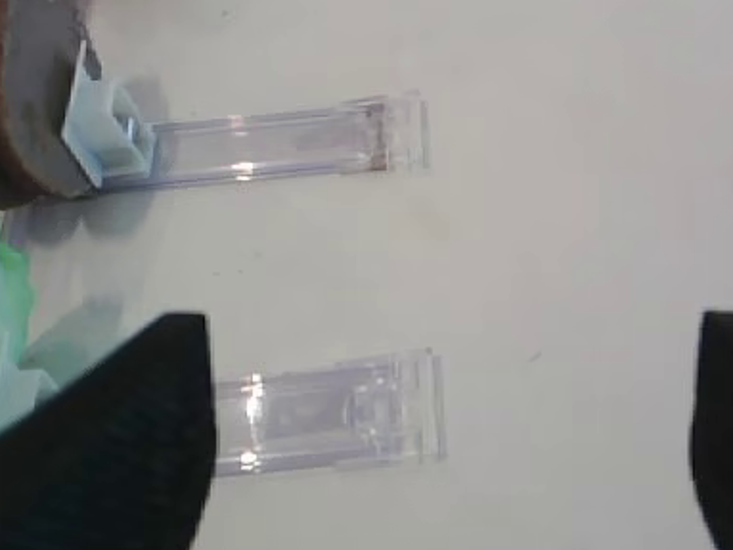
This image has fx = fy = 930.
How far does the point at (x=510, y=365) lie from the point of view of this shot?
34.0 centimetres.
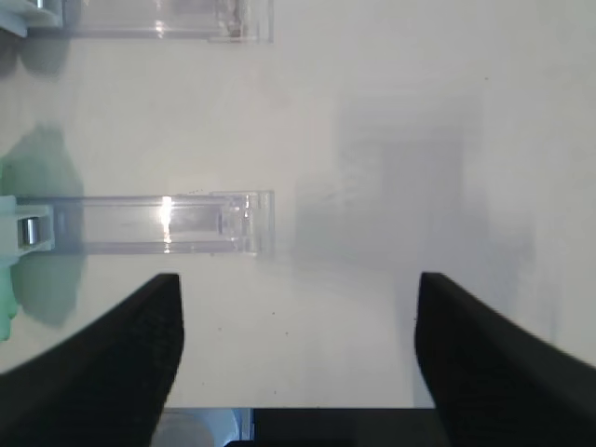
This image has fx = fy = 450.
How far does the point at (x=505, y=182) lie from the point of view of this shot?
28.0 centimetres.
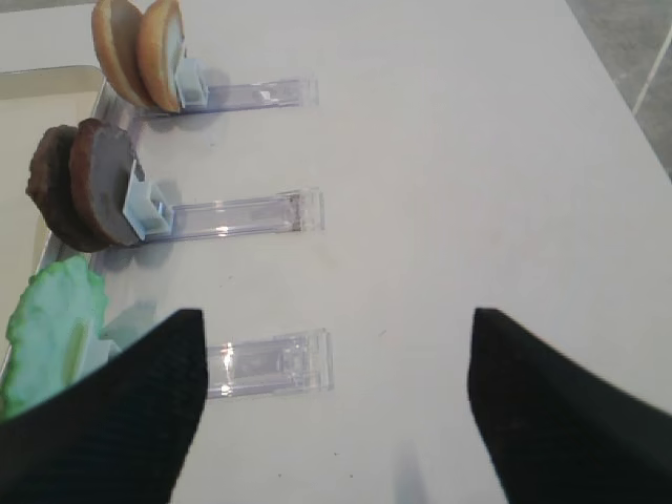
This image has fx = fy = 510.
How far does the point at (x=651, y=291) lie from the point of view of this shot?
34.6 centimetres.
